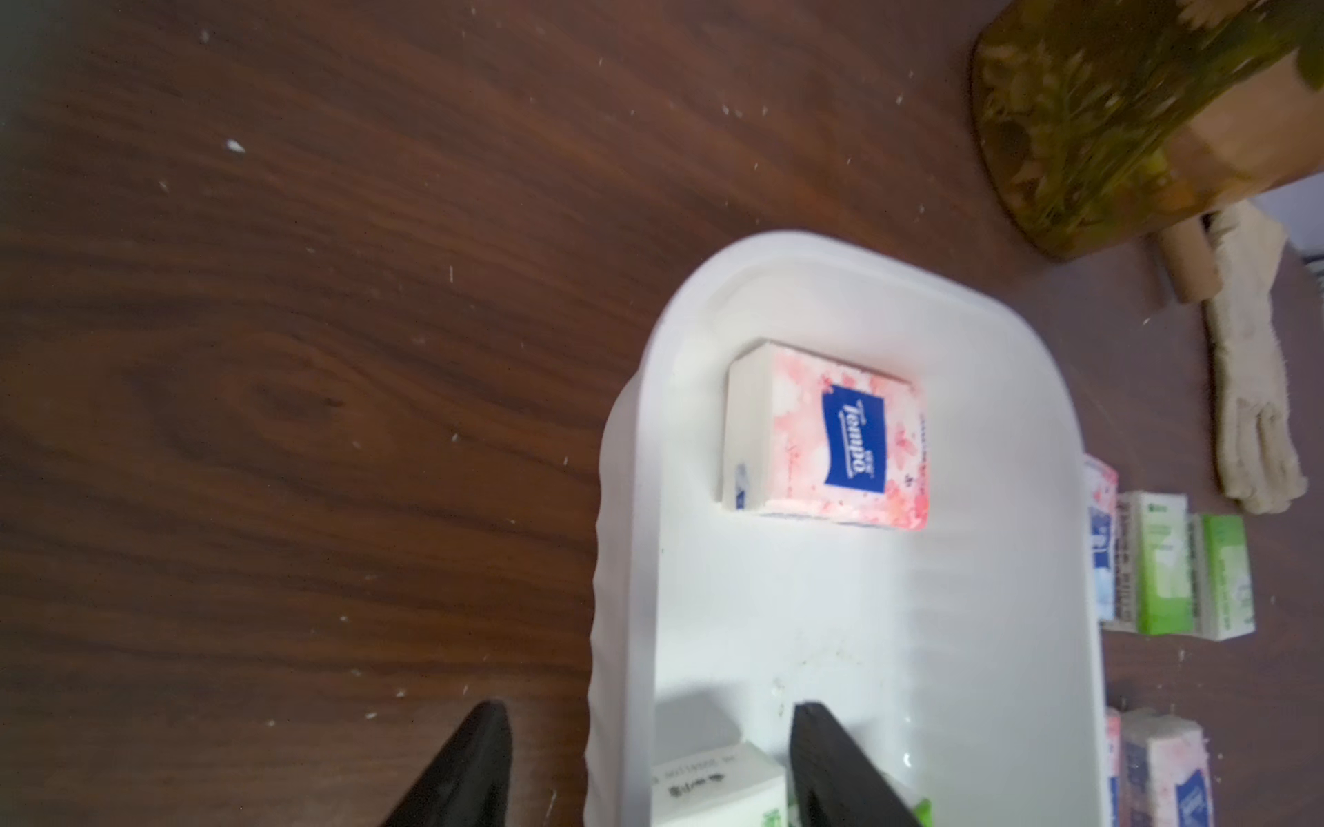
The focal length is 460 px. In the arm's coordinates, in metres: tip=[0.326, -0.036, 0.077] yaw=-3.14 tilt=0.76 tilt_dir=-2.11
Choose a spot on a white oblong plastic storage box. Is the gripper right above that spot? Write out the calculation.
White oblong plastic storage box: at (935, 630)
Where the gripper would land: (580, 650)
Error right in the picture: about 0.151 m
Error up in the picture: about -0.003 m
Picture right, in the arm's axes = (cos(yaw), sin(yaw)) = (cos(-3.14), sin(-3.14)) = (-1.000, -0.002)
Picture up, in the arm's axes = (-sin(yaw), cos(yaw)) = (0.002, -1.000)
Move = error right * picture right + error up * picture up = 0.151 * (-1.000, -0.002) + (-0.003) * (0.002, -1.000) = (-0.151, 0.003) m
New position = tip + move = (0.326, -0.036) + (-0.151, 0.003) = (0.175, -0.033) m
Distance to move = sqrt((-0.151)^2 + 0.003^2) = 0.151 m
Lined up (within 0.02 m)? 0.151 >= 0.02, so no
